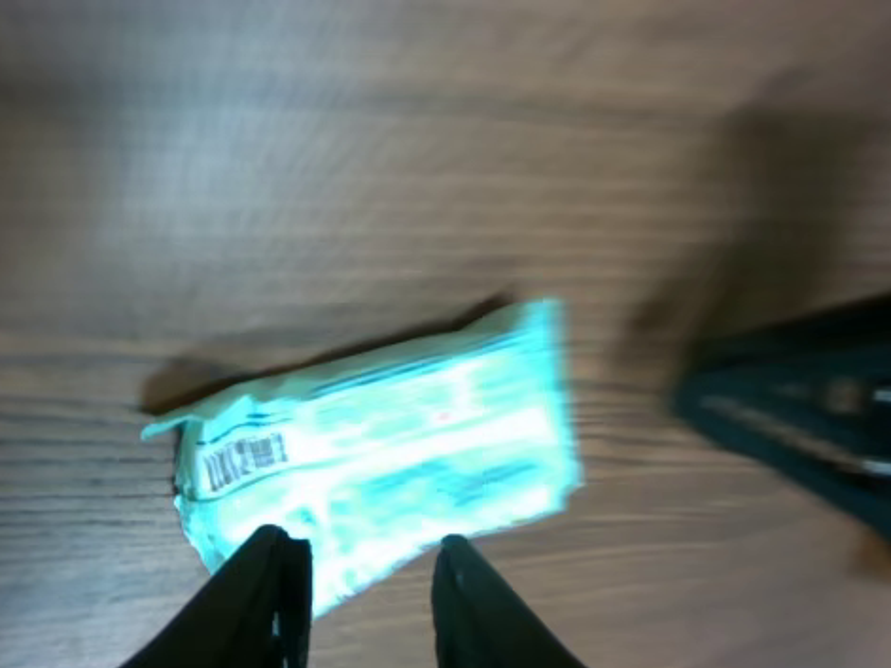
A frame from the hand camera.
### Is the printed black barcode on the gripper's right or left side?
Left, judging by the image.

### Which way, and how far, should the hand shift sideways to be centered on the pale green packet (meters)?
That's 0.008 meters right.

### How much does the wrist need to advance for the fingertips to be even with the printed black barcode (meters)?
0.069 meters or so.

